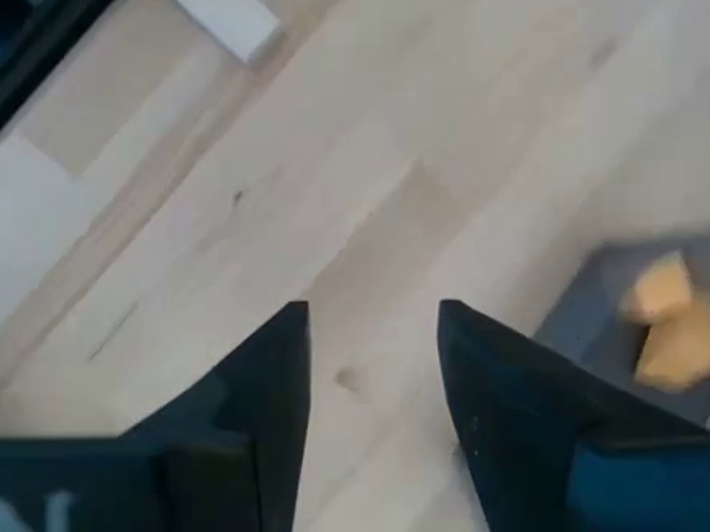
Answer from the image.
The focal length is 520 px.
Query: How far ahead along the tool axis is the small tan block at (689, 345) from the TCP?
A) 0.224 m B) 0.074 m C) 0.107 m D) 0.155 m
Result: D
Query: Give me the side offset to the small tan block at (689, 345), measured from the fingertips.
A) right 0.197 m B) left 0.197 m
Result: A
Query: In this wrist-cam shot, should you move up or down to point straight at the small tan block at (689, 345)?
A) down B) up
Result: A
